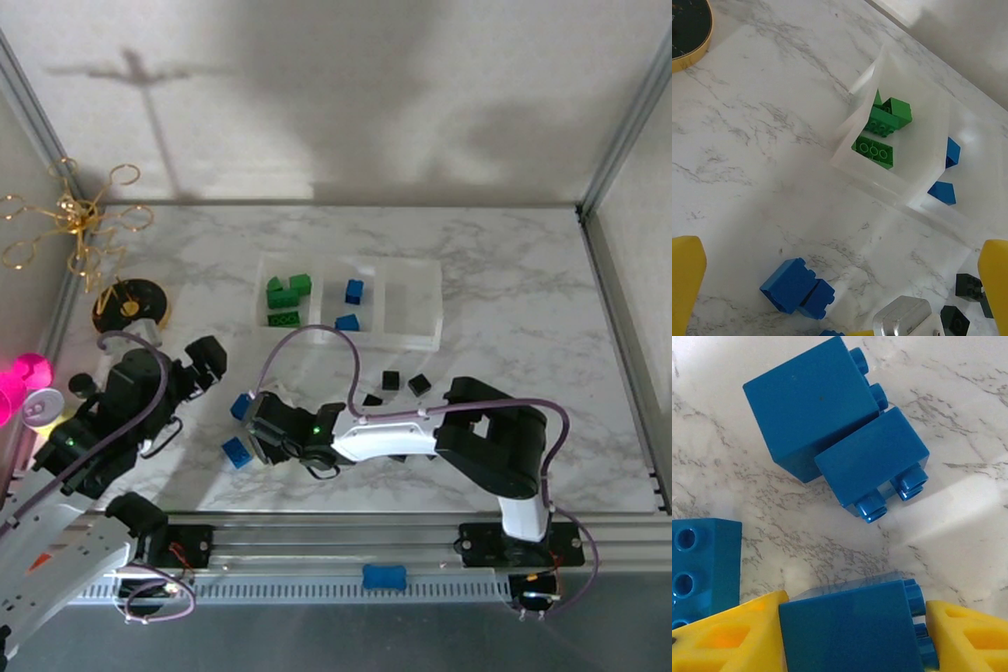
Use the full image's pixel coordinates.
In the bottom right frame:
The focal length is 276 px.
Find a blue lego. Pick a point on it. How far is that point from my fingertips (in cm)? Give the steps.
Where the fingertips would meet: at (860, 612), depth ≈ 9.3 cm
Blue lego: at (845, 633), depth ≈ 7.7 cm
Ahead = object depth − fingertip depth = 7.7 − 9.3 = -1.6 cm
Right of the fingertips ≈ -0.4 cm
Down from the fingertips ≈ 0.0 cm
Straight-line distance = √(ahead² + right² + down²) = √((-1.6)² + (-0.4)² + 0.0²) = 1.6 cm
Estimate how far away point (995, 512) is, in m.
0.108
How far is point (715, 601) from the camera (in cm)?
10.1
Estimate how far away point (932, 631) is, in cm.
8.4
